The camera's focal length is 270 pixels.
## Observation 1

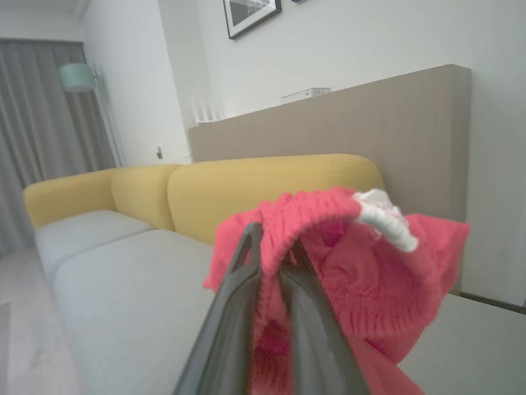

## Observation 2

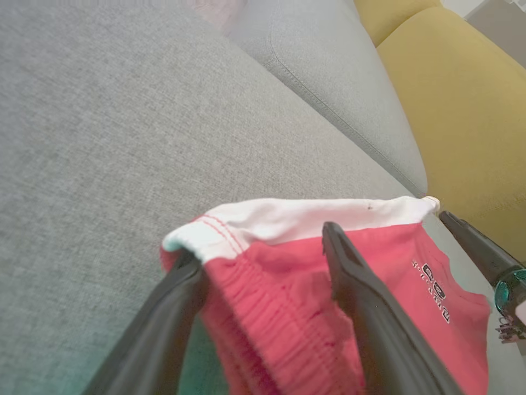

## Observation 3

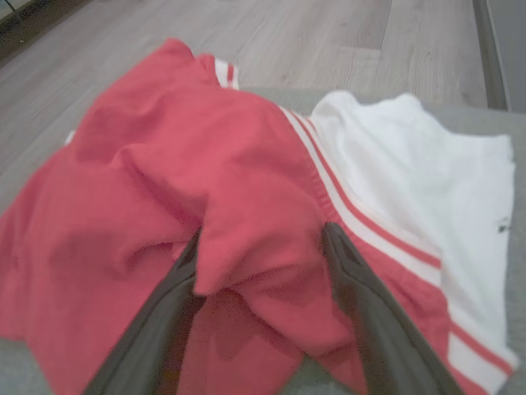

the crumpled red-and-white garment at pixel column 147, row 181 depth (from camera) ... 0.10 m.
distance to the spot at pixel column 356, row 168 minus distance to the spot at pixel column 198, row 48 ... -0.85 m.
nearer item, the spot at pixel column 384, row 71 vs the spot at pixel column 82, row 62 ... The spot at pixel column 384, row 71.
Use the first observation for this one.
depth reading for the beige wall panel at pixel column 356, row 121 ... 0.95 m.
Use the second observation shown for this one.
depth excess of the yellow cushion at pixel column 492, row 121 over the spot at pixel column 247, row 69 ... 0.42 m.
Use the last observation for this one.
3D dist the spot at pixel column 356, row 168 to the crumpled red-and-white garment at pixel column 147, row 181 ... 0.09 m.
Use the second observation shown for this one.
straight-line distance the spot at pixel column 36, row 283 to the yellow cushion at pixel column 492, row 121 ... 0.92 m.
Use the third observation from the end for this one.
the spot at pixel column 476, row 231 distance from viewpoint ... 0.96 m.
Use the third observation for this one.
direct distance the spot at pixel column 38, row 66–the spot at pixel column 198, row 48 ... 0.73 m.
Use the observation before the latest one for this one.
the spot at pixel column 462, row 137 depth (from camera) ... 0.71 m.
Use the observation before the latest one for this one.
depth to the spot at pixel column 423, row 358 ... 0.05 m.
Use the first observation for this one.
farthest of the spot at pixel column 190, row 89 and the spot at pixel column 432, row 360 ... The spot at pixel column 190, row 89.
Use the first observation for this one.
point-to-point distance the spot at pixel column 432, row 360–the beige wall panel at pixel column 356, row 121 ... 0.76 m.
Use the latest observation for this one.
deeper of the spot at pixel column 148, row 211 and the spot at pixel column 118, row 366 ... The spot at pixel column 148, row 211.
